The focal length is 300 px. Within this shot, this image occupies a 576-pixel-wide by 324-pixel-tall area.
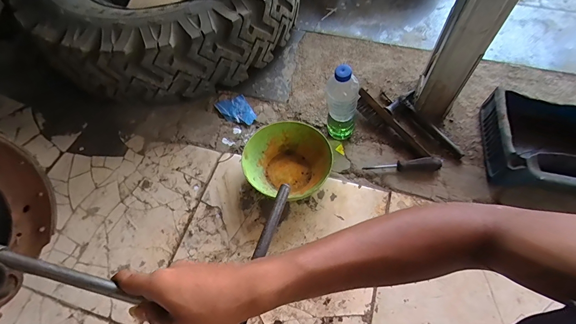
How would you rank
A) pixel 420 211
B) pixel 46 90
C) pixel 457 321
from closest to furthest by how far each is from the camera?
pixel 420 211 < pixel 457 321 < pixel 46 90

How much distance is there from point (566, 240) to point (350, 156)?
1.644 feet

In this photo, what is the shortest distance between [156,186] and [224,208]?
0.18 m

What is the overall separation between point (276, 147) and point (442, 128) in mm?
411

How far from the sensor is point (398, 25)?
0.96 m

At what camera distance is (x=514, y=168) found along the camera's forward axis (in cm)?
56.5

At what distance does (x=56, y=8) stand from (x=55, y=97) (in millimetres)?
266

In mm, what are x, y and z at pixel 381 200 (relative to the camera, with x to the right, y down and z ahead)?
(205, 84, 655)

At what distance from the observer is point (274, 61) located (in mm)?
878

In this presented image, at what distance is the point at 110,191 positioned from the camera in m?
0.70

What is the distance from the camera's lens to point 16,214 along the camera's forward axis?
333 mm

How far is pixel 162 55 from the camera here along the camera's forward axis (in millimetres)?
652

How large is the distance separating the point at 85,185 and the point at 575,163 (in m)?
1.03

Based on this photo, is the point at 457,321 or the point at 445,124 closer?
the point at 457,321

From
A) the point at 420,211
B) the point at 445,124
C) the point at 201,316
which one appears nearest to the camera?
the point at 201,316

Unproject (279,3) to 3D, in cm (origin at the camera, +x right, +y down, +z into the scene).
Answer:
(-2.2, -39.2, 73.6)

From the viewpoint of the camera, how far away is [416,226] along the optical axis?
29.0 cm

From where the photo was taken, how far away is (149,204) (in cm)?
68.1

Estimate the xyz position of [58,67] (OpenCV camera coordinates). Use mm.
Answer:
(-550, -226, 711)

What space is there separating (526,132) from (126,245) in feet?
2.92

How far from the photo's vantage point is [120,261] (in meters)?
0.62

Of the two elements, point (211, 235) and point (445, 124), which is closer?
point (211, 235)

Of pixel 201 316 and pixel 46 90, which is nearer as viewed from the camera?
pixel 201 316
